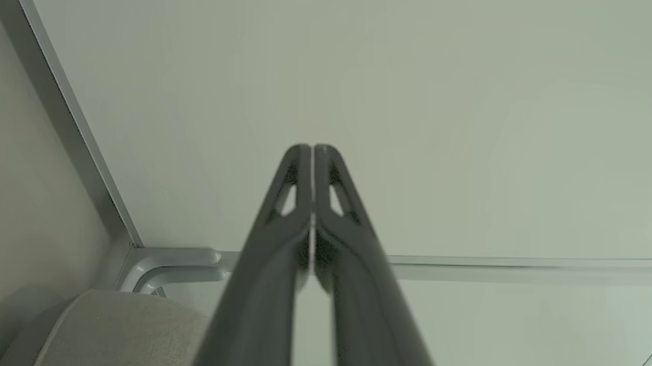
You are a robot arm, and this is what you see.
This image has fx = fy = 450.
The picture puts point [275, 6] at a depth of 53.5 cm.
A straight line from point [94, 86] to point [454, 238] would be 64.5 cm long.
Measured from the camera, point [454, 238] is 81.3 cm away.
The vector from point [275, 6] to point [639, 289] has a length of 81.9 cm.
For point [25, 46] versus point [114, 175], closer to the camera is point [25, 46].
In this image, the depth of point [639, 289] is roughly 85.0 cm.
